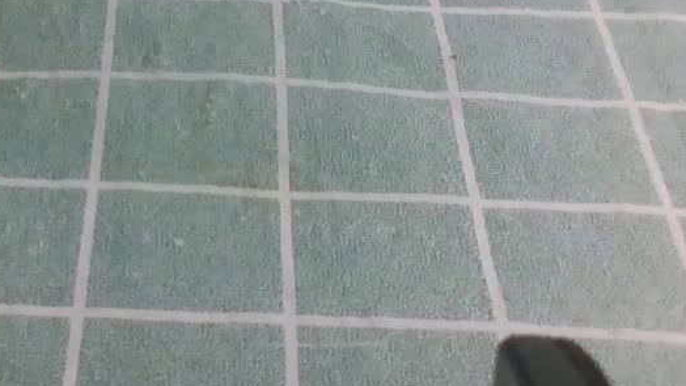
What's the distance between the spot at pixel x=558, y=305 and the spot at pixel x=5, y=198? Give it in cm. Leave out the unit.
13.7
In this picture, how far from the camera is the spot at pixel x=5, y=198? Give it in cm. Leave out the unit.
29.2
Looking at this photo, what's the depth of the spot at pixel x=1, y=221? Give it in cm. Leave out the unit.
28.7
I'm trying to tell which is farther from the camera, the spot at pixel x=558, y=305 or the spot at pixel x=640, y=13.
spot at pixel x=640, y=13
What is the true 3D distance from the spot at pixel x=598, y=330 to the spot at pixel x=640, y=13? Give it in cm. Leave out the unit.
12.8
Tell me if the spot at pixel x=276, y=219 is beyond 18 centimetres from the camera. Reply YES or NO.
YES
